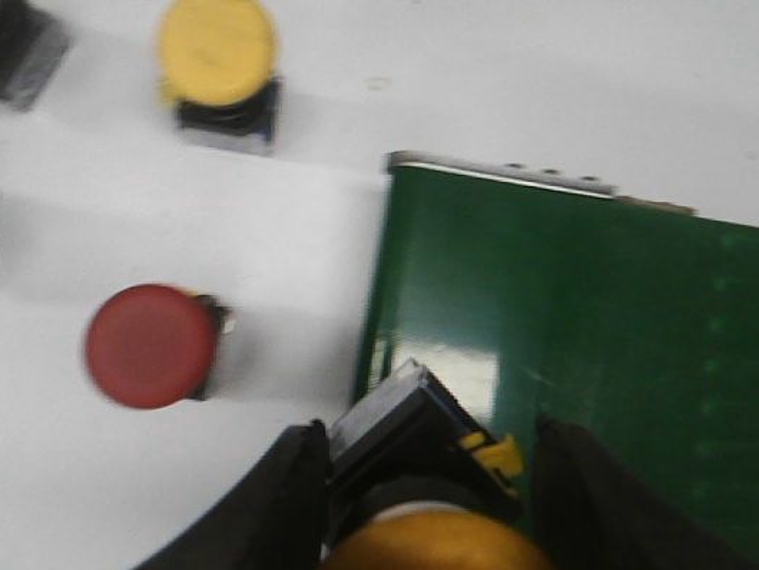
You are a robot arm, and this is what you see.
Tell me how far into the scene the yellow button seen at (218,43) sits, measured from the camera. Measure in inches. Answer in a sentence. The yellow button seen at (218,43) lies at roughly 9.0 in from the camera.
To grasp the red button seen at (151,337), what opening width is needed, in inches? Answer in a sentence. To fit around the red button seen at (151,337), the fingers should spread 1.5 in.
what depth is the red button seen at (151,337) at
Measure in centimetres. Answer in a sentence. The camera sees the red button seen at (151,337) at a depth of 21.8 cm.
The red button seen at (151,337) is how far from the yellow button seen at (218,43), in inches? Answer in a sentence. In the real scene, the yellow button seen at (218,43) and the red button seen at (151,337) are separated by 3.8 in, point to point.
